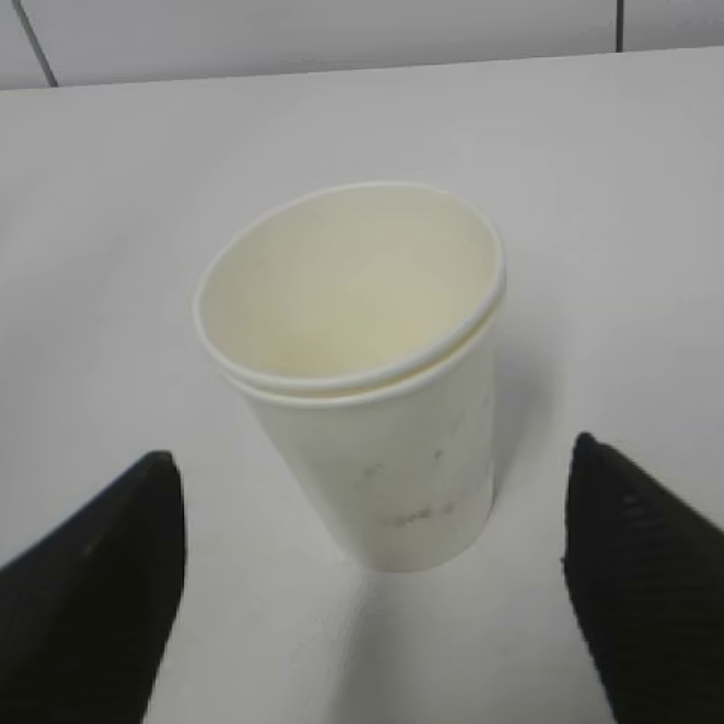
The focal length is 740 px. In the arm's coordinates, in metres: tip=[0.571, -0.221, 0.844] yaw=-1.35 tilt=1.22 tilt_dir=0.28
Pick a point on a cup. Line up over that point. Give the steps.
Cup: at (349, 309)
Going straight down, the gripper lands at: (425, 679)
Error right in the image ≈ -0.010 m
Error up in the image ≈ 0.078 m
Image right, in the arm's axes = (cos(yaw), sin(yaw)) = (cos(-1.35), sin(-1.35)) = (0.219, -0.976)
Image up, in the arm's axes = (-sin(yaw), cos(yaw)) = (0.976, 0.219)
Move = error right * image right + error up * image up = -0.010 * (0.219, -0.976) + 0.078 * (0.976, 0.219) = (0.074, 0.027) m
Target = tip + move = (0.571, -0.221) + (0.074, 0.027) = (0.645, -0.194) m
Distance to move = sqrt(0.074^2 + 0.027^2) = 0.079 m
Lined up before moving (within 0.02 m)? 0.079 >= 0.02, so no
